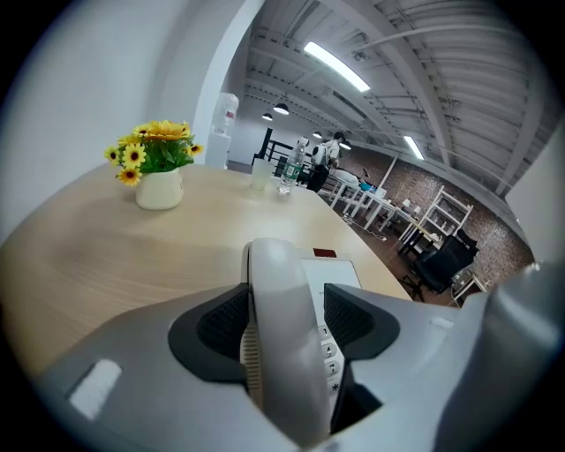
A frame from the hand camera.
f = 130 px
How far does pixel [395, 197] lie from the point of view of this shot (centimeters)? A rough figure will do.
358 cm
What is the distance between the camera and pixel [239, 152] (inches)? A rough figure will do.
182 in
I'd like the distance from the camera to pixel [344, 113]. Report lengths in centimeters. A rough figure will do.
337 cm
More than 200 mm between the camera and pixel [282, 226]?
Yes
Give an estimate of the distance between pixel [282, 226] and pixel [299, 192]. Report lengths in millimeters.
343 mm
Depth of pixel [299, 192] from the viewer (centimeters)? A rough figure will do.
63 cm
